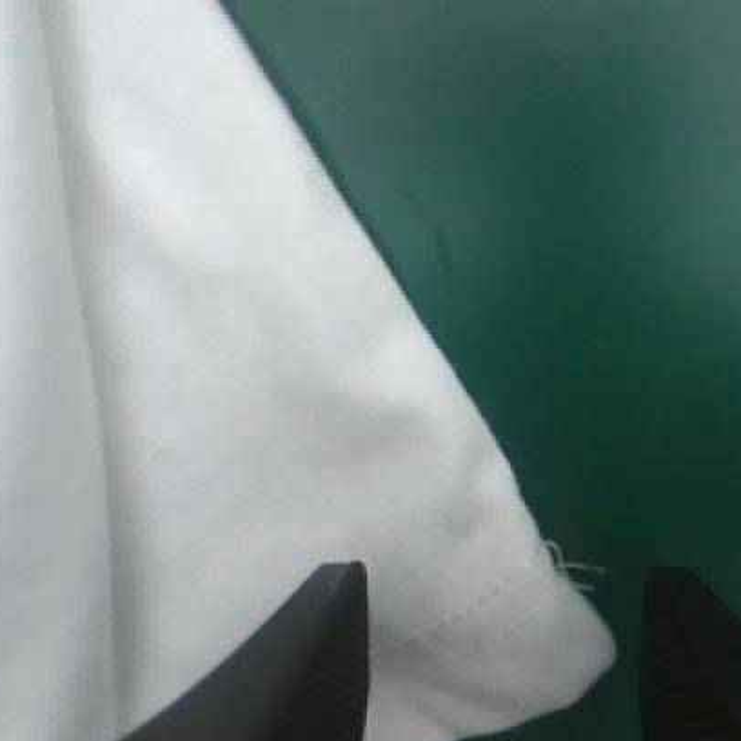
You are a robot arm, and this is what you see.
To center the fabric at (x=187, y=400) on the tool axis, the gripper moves 0.045 m to the left and 0.027 m up.
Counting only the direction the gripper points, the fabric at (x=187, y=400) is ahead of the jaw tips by 0.016 m.
